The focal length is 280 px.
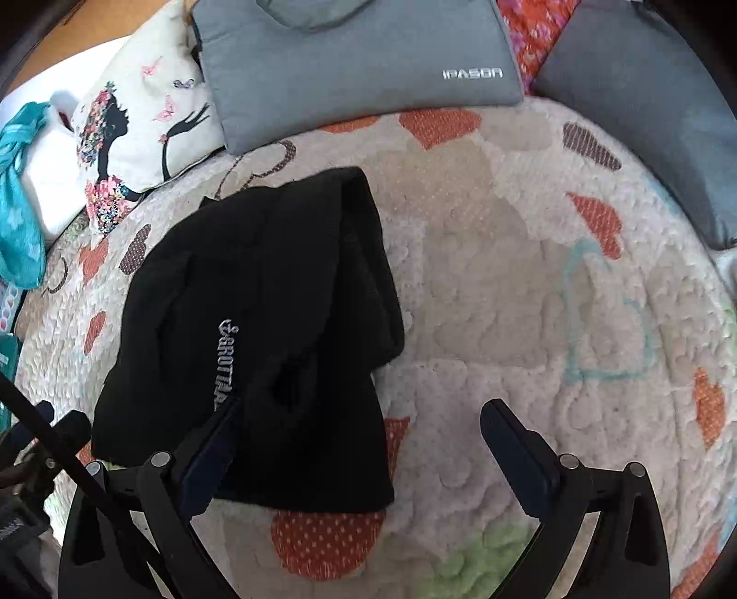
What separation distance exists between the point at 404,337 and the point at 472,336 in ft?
0.116

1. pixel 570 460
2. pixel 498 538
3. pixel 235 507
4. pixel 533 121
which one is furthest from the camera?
pixel 533 121

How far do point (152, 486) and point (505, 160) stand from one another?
28.2cm

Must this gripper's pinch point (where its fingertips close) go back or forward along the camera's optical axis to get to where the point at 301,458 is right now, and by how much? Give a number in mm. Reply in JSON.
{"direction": "back", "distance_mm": 26}

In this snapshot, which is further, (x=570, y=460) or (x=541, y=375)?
(x=541, y=375)

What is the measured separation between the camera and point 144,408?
0.105 m

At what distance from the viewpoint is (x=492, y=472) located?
10.4 centimetres

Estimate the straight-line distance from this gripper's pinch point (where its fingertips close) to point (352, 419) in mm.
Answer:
21

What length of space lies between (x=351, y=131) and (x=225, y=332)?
0.811ft

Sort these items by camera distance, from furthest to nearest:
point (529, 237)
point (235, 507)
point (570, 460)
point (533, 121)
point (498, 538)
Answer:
point (533, 121) > point (529, 237) > point (235, 507) > point (498, 538) > point (570, 460)

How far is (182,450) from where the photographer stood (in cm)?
6.7

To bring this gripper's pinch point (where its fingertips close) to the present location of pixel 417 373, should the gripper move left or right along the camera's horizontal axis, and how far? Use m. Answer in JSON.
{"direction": "right", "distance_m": 0.024}

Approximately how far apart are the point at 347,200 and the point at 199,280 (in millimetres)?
88

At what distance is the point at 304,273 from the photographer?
0.117m

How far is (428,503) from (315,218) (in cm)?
13.9

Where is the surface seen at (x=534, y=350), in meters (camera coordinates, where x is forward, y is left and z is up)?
(0.126, -0.087, -0.017)

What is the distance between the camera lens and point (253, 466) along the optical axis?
0.332ft

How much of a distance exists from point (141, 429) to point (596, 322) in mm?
253

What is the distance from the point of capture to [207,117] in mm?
265

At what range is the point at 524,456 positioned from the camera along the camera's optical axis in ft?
0.228

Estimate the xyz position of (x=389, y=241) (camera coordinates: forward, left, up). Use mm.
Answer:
(172, -16, 47)

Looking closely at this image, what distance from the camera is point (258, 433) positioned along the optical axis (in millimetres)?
101

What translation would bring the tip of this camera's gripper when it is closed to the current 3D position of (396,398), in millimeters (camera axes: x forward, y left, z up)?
(1, -14, -2)

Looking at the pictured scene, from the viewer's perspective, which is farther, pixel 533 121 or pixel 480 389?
pixel 533 121

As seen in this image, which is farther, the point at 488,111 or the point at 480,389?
the point at 488,111

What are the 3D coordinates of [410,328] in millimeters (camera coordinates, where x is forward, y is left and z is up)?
(145, -24, -5)

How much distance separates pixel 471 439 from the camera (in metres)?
0.114
